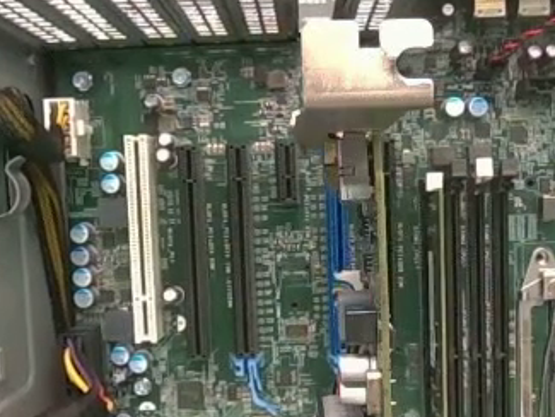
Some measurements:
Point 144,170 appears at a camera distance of 27.6 centimeters.
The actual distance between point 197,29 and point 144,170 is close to 5.9 centimeters.
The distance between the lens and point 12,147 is 22.9 centimeters.
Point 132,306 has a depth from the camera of 27.7 centimeters.
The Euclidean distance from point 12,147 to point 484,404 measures 21.2 centimeters.
